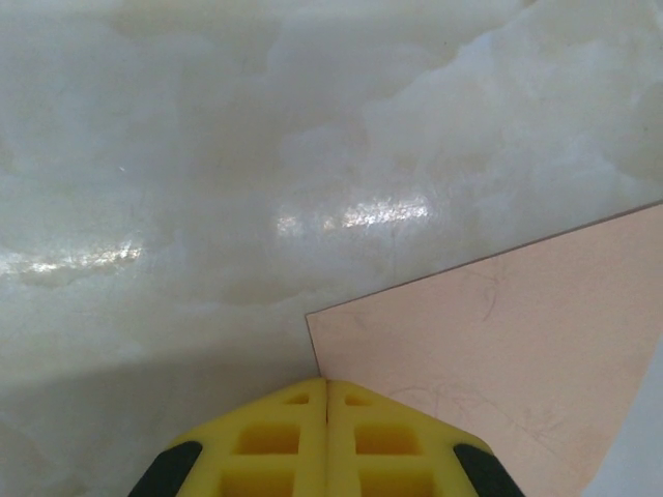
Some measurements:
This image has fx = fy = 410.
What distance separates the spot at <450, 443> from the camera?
0.065 metres.
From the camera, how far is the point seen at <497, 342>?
0.105 metres.
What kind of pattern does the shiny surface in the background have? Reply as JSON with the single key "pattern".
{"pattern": "marbled"}
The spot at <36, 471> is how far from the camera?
0.080 metres.
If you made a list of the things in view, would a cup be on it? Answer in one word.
No
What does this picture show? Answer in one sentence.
A yellow gripper with dark side parts is above a glossy, marbled surface, next to a flat, peach-coloured sheet-like item.
